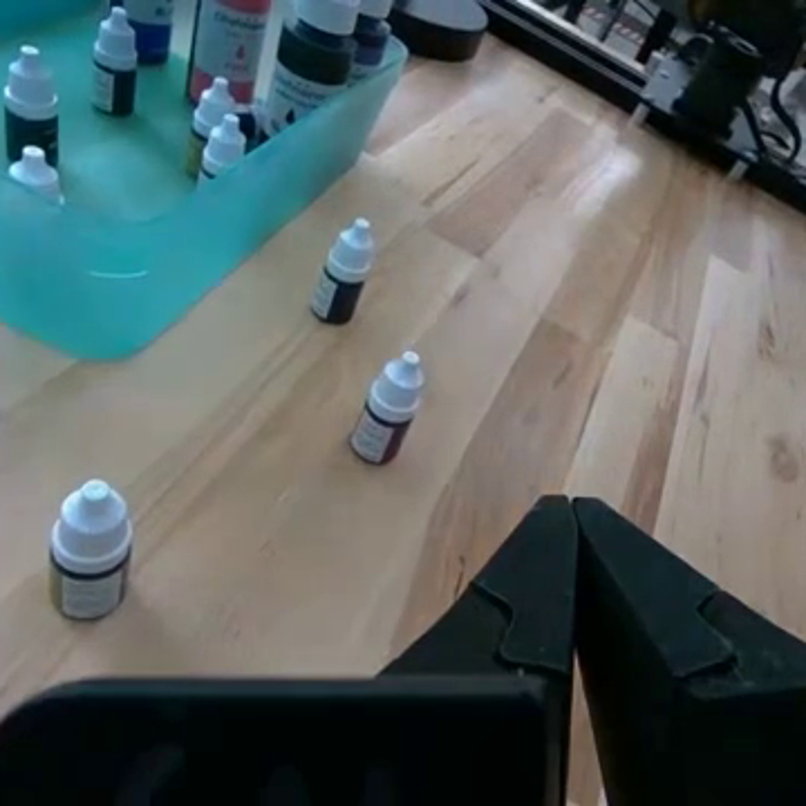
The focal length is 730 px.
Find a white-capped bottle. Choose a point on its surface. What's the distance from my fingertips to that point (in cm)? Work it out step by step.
Where the fingertips would meet: at (581, 537), depth: about 11.0 cm
White-capped bottle: at (352, 254), depth: about 30.3 cm
Ahead = object depth - fingertip depth = 30.3 - 11.0 = 19.3 cm
Right of the fingertips: about -7.8 cm
Down from the fingertips: about -8.5 cm
Total distance = sqrt(ahead^2 + right^2 + down^2) = sqrt(19.3^2 + (-7.8)^2 + (-8.5)^2) = 22.5 cm
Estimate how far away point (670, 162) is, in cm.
65.9
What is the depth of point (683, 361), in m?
0.427
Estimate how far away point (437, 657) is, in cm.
6.0
